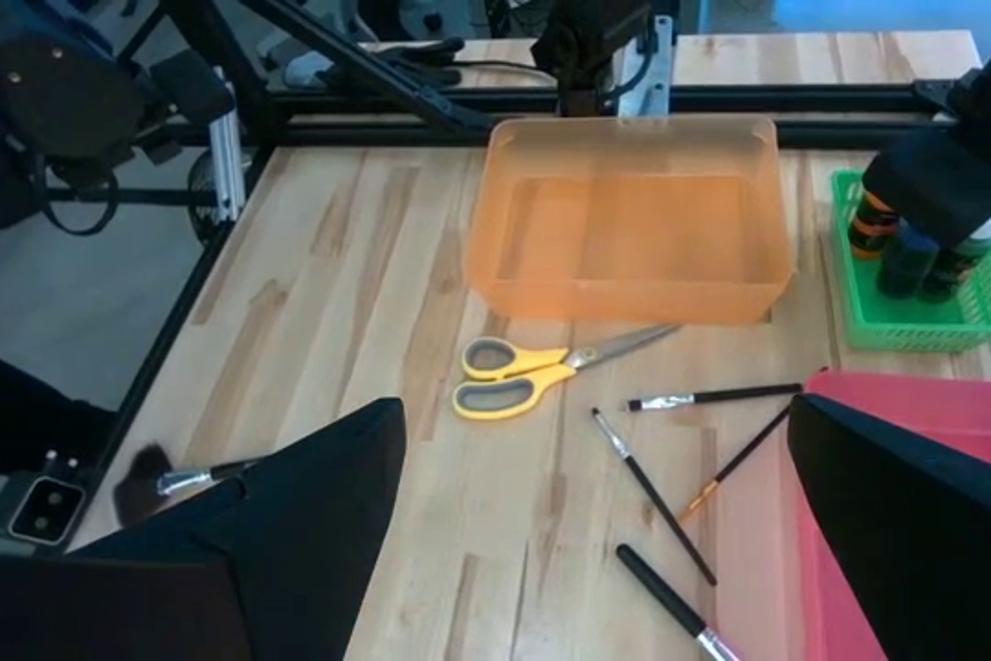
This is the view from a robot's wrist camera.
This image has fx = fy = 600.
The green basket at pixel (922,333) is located 40 cm from the end effector's fingertips.
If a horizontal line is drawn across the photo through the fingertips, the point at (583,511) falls below it.
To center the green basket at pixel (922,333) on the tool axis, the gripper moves 25 cm right and 10 cm down.
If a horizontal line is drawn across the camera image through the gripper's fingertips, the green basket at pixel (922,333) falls above it.
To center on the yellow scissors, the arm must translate left.
